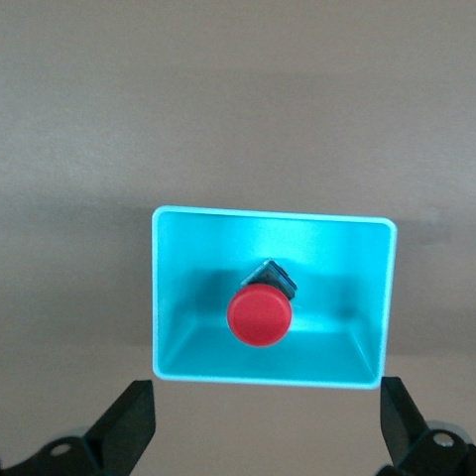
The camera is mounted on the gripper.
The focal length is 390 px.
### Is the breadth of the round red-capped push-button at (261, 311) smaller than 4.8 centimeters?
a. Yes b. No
a

